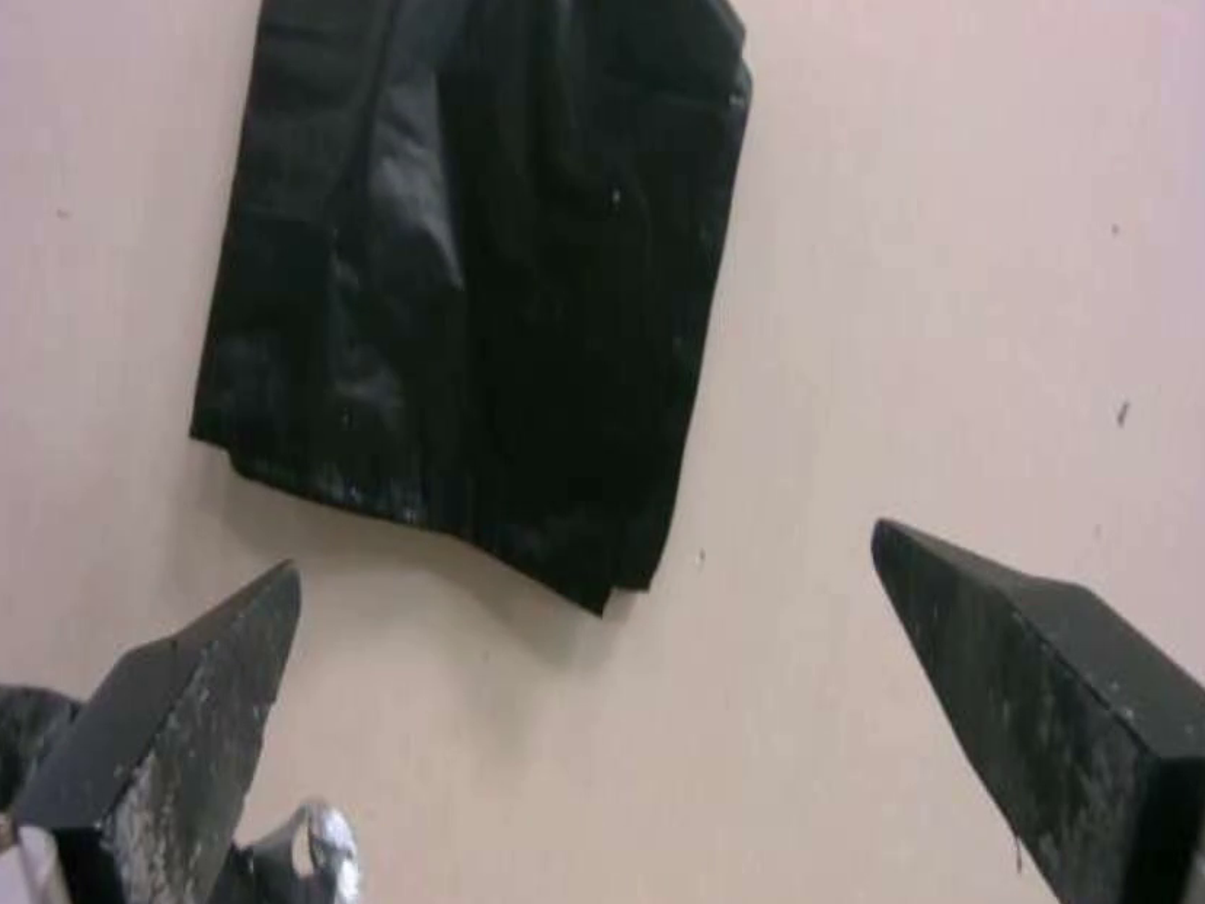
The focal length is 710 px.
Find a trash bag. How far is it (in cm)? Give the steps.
Location: (486, 163)
Endpoints: (229, 216), (711, 299)
Size in the image = sqrt((711 - 229)**2 + (299 - 216)**2) = 489 px
True size ~ 30.8 cm
Depth = focal length * true size / size in the image = 710 * 30.8 / 489 = 44.7 cm
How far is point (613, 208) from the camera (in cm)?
43.2
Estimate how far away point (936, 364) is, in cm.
45.6
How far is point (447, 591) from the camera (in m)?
0.528
